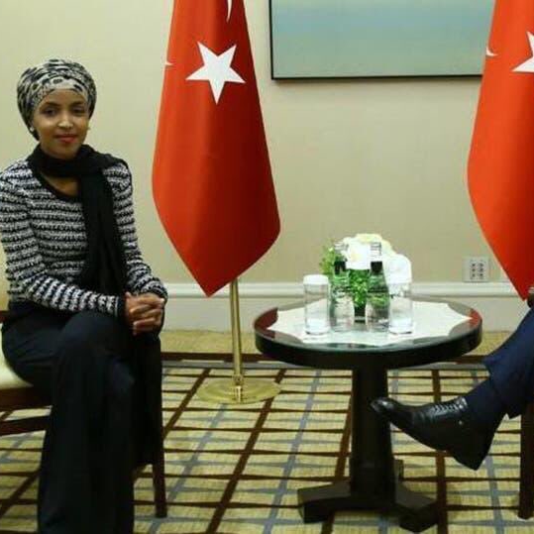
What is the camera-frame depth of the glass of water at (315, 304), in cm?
247.5
